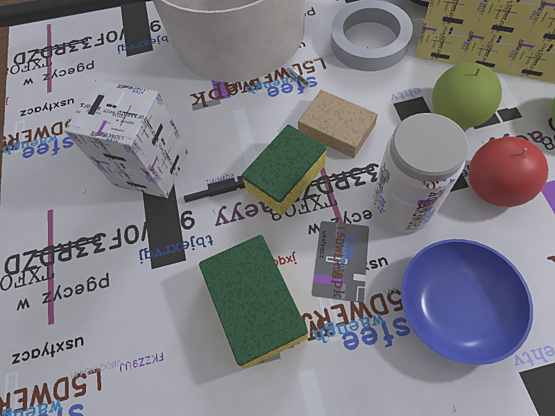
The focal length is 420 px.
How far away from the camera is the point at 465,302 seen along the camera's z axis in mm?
423

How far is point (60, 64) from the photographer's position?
0.617m

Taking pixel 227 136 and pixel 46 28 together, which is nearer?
pixel 227 136

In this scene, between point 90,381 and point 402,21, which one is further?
point 402,21

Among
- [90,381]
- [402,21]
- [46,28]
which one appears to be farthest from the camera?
[46,28]

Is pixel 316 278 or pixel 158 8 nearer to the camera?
pixel 316 278

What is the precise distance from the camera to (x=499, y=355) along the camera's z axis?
1.245ft

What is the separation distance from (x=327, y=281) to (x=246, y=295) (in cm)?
9.0

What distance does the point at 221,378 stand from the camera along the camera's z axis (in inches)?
16.35

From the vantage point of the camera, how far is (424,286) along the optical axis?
1.418ft

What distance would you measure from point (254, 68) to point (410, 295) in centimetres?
34.4

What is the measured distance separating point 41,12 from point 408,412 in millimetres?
564

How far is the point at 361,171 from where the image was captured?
0.501 meters

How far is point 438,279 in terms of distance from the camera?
435 millimetres

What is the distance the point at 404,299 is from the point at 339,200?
0.450ft

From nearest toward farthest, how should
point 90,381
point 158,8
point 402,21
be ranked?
point 90,381, point 158,8, point 402,21

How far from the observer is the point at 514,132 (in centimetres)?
50.7

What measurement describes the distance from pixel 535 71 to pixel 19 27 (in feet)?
2.432

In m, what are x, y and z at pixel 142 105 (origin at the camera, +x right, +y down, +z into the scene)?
(-0.135, -0.102, 0.423)

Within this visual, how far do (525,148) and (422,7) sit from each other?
12.03 inches

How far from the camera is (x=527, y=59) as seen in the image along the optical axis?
515mm

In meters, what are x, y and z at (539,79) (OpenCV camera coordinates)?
(0.331, -0.163, 0.535)

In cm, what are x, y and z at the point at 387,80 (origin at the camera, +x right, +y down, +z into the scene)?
(14.4, -16.8, 55.6)
